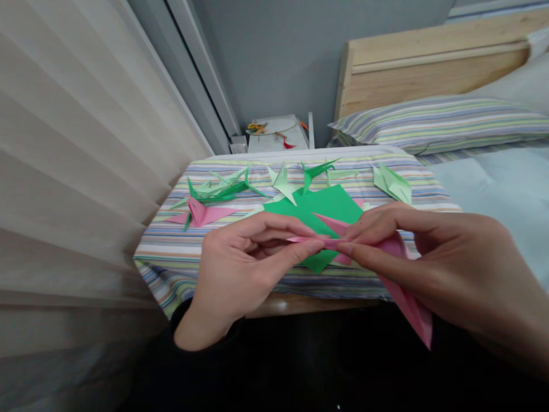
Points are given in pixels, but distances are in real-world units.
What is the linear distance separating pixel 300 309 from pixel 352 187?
0.380 m

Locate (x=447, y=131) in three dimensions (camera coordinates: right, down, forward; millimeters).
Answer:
(572, -327, 598)

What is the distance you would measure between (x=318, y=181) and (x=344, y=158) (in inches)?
4.55

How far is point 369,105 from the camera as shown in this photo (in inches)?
33.70

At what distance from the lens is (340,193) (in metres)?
0.310

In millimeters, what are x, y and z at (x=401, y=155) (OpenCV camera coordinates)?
(261, -138, 374)

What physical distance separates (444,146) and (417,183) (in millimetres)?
525

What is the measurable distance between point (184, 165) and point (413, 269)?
51.6 centimetres

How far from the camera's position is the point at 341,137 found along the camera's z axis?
0.939 meters

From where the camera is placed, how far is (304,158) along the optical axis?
418 mm

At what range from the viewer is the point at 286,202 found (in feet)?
1.032

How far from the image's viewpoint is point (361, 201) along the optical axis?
11.85 inches

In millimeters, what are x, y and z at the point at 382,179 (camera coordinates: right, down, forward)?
(189, -63, 315)

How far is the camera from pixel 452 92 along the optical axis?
2.780 feet

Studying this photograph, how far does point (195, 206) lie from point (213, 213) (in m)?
0.033

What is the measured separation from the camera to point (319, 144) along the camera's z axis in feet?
4.028

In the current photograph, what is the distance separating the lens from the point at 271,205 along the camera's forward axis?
0.313 metres

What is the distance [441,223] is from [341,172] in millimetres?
246
